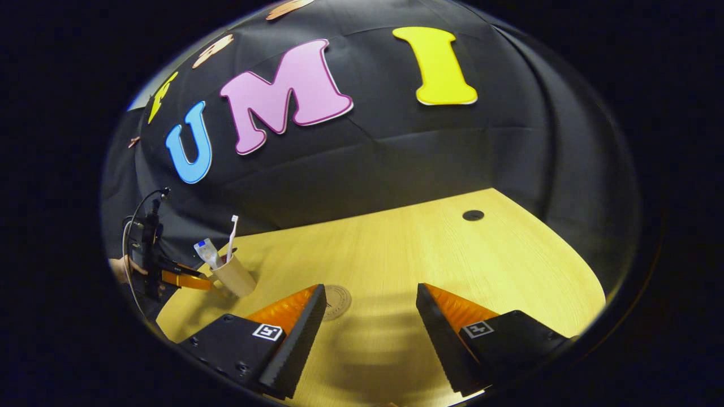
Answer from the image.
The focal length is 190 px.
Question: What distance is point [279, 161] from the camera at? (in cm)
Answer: 46.5

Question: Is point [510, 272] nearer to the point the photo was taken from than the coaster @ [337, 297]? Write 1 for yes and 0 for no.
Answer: 1

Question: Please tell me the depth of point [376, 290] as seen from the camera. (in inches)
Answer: 10.8

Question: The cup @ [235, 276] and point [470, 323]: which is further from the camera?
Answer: cup @ [235, 276]

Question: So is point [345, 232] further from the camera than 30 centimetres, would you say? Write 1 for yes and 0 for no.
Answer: 1

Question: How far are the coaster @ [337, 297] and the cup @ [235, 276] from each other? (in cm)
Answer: 24.8

